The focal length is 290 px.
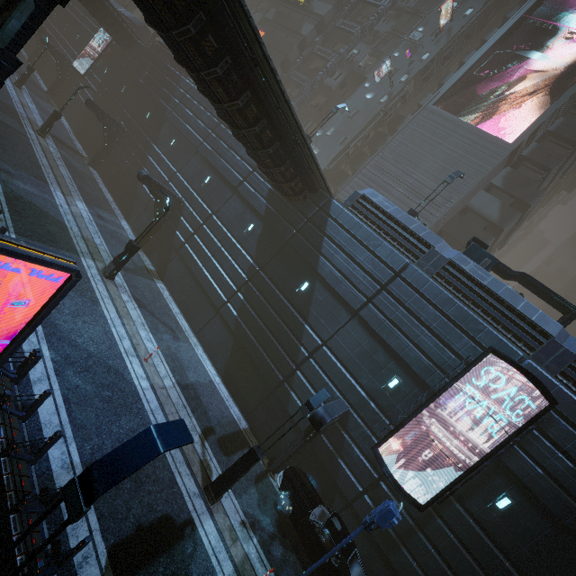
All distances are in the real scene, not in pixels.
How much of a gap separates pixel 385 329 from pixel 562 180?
4541 centimetres

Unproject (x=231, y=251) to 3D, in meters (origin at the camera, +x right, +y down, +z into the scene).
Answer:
(-3.64, -2.36, 18.64)

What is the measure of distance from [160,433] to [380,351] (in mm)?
12095

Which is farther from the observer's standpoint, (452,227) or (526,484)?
(452,227)

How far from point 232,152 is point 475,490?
23.2 m

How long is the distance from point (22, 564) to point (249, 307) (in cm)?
1410

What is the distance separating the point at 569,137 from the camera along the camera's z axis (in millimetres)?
25344

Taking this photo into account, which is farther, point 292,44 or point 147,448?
point 292,44

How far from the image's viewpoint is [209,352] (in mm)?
17625

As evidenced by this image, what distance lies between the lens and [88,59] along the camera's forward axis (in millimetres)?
34656

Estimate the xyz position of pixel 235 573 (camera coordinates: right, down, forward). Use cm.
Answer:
(-164, 892, 899)

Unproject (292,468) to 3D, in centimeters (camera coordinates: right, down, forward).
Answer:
(22, 798, 1273)

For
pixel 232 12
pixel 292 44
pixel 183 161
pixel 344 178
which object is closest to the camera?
pixel 232 12

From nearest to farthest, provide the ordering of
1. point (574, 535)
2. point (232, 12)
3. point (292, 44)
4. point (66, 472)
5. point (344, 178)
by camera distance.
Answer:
point (66, 472), point (232, 12), point (574, 535), point (344, 178), point (292, 44)

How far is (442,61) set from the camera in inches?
1284

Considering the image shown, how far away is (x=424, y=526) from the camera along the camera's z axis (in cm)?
1145

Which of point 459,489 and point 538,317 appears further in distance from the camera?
point 538,317

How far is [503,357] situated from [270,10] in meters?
49.7

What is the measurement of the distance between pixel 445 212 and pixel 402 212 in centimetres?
1158

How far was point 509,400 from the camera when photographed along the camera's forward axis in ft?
37.4

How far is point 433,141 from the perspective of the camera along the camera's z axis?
26.9 meters

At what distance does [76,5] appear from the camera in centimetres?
4019

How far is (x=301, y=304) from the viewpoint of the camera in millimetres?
16062
